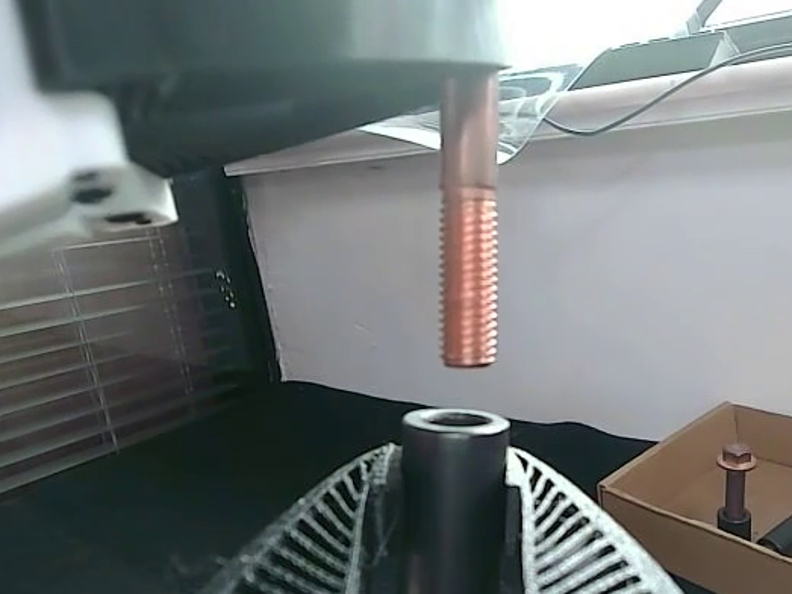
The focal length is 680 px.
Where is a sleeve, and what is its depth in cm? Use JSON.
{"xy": [456, 528], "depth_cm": 12.6}
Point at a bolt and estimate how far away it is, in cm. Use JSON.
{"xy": [470, 225], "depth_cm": 12.3}
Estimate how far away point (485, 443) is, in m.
0.125
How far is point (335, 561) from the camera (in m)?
0.102
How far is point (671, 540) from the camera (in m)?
0.415
